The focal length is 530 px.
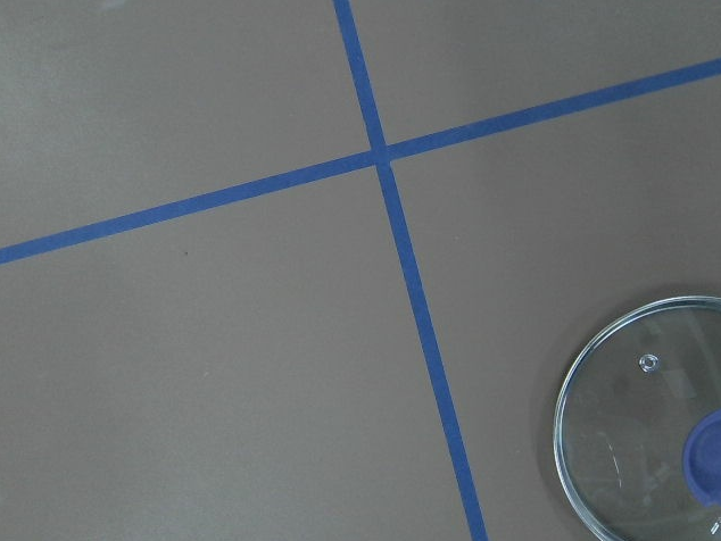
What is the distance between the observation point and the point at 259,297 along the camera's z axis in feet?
1.140

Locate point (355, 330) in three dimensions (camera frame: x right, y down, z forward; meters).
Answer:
(-0.003, 0.039, 0.346)

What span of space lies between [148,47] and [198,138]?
0.069 m

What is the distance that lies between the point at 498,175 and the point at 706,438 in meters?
0.190

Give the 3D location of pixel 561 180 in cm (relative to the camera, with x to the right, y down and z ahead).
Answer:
(12.9, -5.8, 34.0)

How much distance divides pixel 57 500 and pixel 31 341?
109mm

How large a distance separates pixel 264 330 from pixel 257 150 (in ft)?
0.387

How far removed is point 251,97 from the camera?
34.6 centimetres

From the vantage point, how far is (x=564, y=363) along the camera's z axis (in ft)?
1.119

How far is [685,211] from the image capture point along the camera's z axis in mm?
338

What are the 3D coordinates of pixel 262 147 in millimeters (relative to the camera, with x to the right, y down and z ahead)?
(-64, -81, 346)

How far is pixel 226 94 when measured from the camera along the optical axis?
1.137 feet

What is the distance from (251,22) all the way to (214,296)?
181 mm

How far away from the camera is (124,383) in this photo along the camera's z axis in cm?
35.1

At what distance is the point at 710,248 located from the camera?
0.337m

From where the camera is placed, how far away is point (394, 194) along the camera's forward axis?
1.128 ft

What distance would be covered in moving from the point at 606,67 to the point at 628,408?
220 mm

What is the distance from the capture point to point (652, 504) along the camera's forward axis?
339mm
